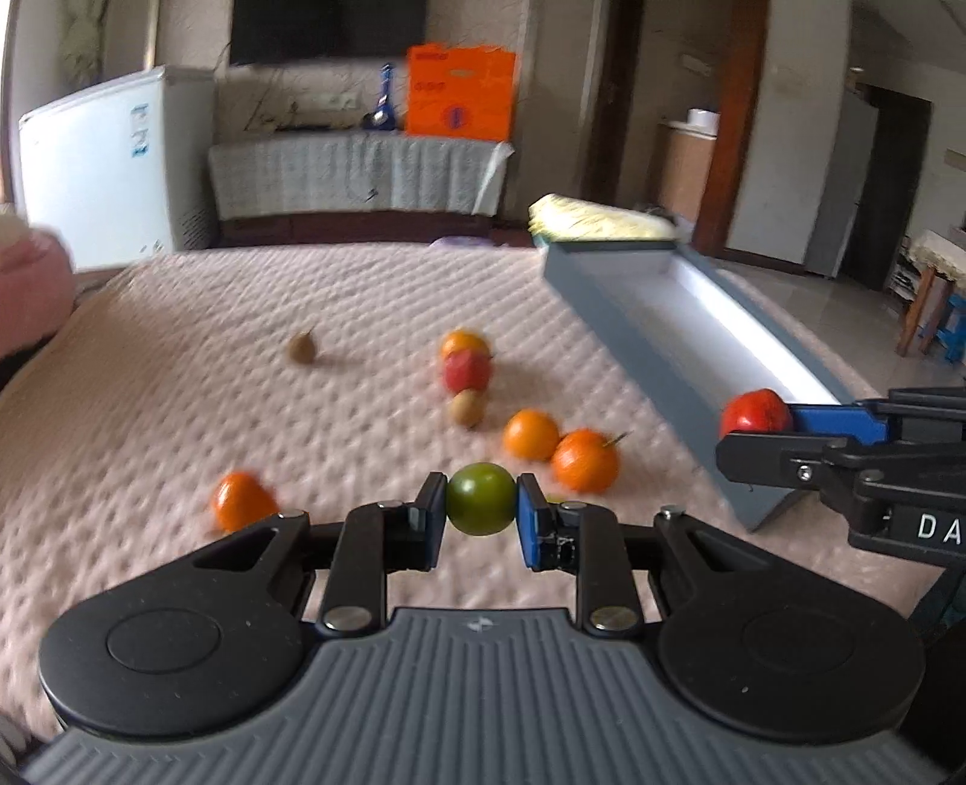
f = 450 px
Query: What's the actual width across the small brown fruit at pixel (468, 407)? Tell me briefly.
Result: Probably around 2.3 cm.
